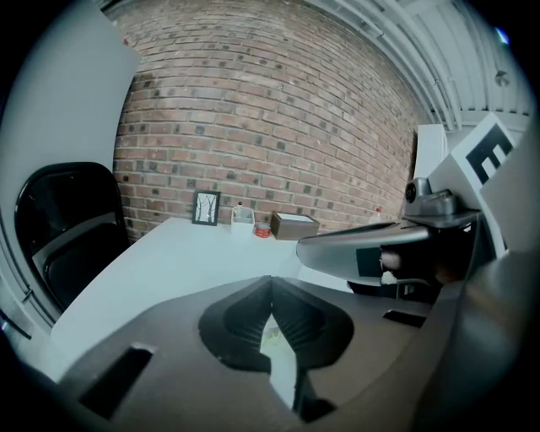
The real-world distance between pixel [191, 191] and pixel [359, 238] is approximately 24.1 inches.
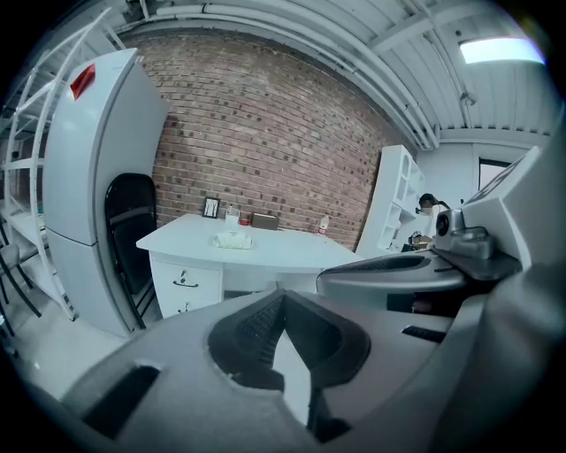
The real-world distance between pixel [352, 216] and pixel [265, 196] is approximately 39.5 inches.
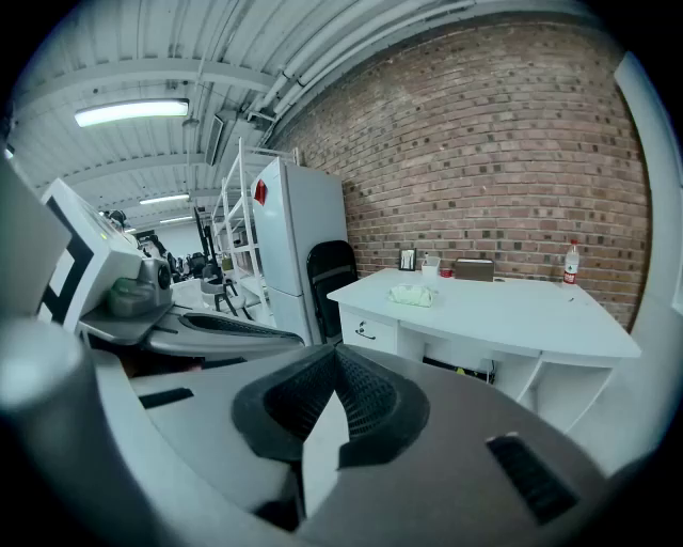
The real-world distance between pixel [296, 146] and pixel [320, 311] is approximately 70.5 inches.
